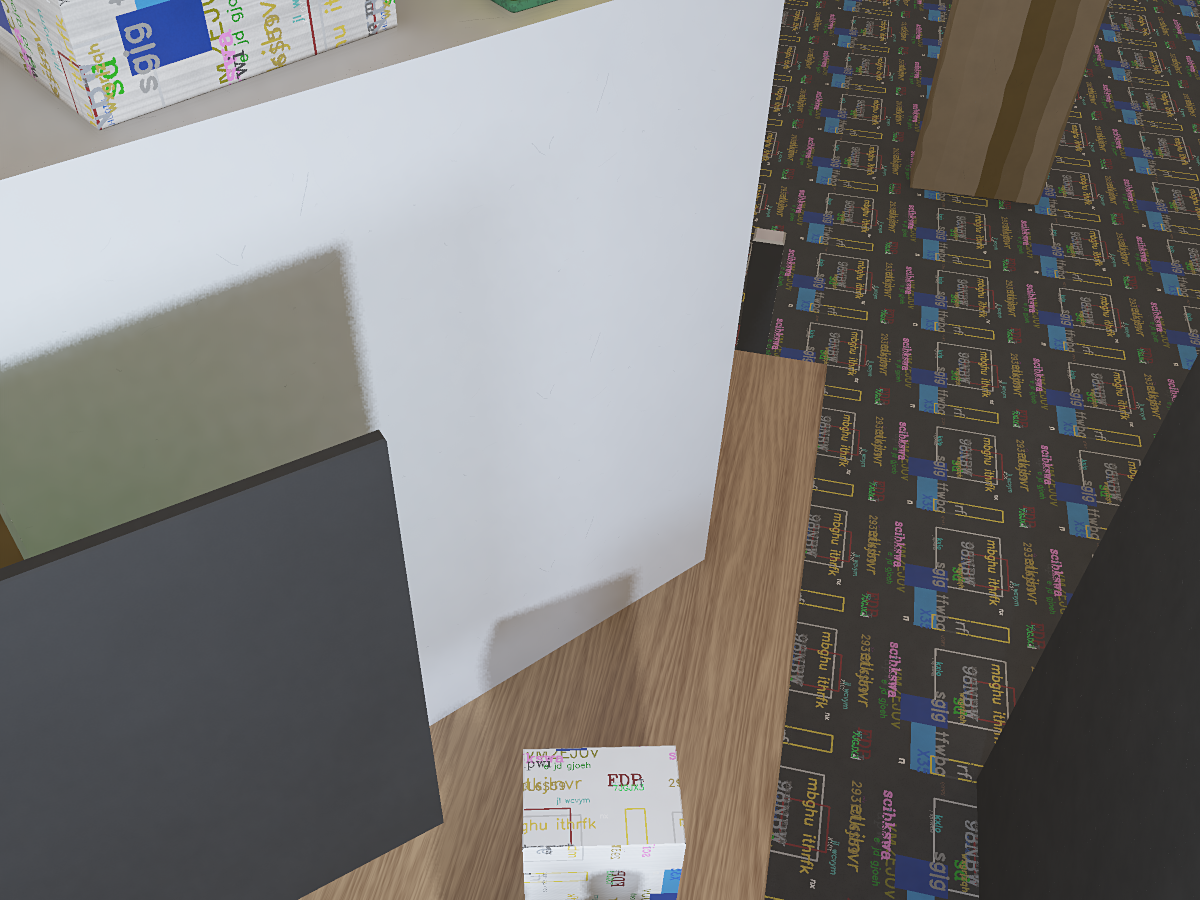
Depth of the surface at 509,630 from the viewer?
Estimated at 34.7 inches.

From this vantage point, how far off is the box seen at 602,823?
Roughly 25.9 inches from the viewpoint.

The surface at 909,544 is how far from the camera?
Close to 81.2 inches.

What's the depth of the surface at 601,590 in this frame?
Estimated at 36.8 inches.

